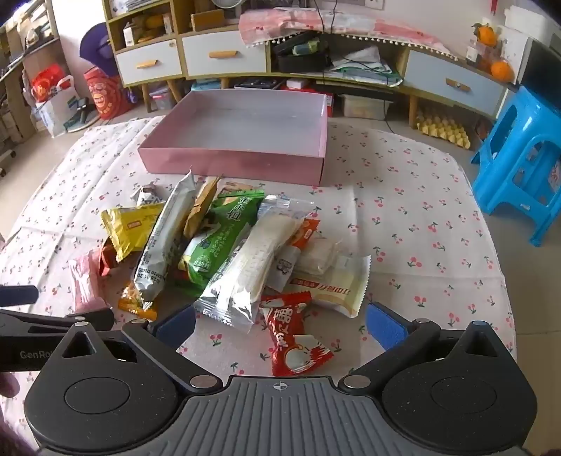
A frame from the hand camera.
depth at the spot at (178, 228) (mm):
223
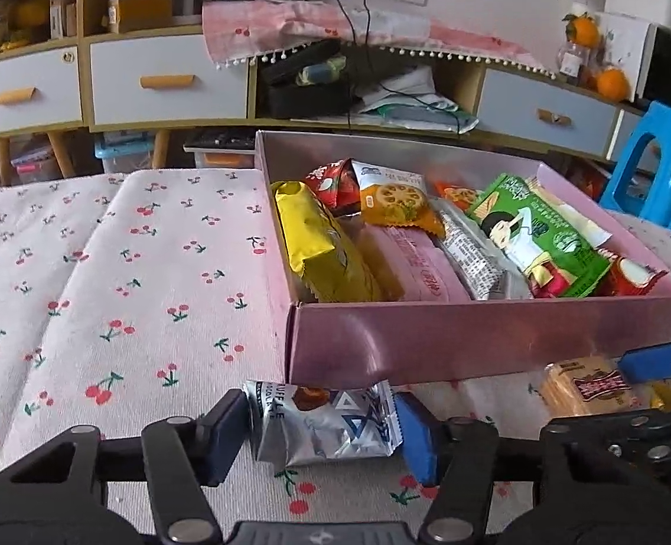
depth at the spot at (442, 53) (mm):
898
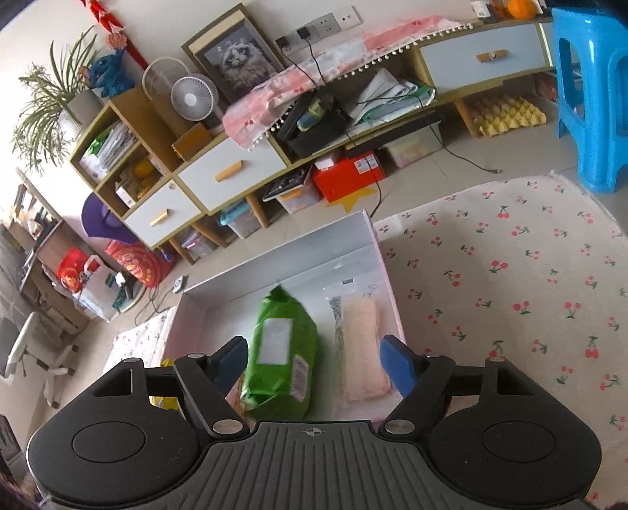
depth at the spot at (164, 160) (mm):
904
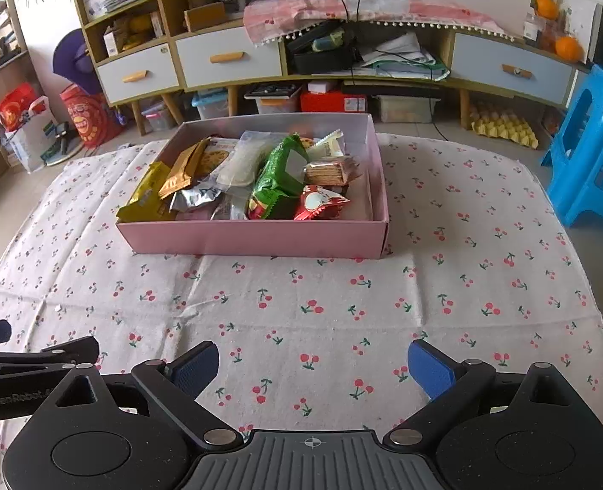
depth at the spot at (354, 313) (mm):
238
